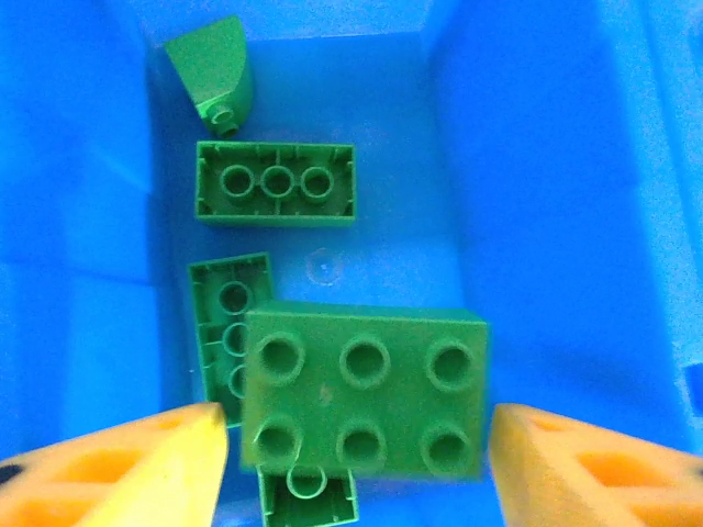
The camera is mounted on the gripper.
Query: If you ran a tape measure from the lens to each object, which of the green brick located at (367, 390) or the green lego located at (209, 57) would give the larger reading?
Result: the green lego
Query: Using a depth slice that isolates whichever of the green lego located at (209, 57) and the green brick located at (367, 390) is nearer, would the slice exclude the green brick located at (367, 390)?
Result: no
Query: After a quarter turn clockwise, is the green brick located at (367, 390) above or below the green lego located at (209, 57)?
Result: below
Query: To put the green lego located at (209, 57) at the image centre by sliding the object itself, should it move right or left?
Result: right
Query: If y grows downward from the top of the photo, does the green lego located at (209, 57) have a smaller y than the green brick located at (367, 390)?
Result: yes
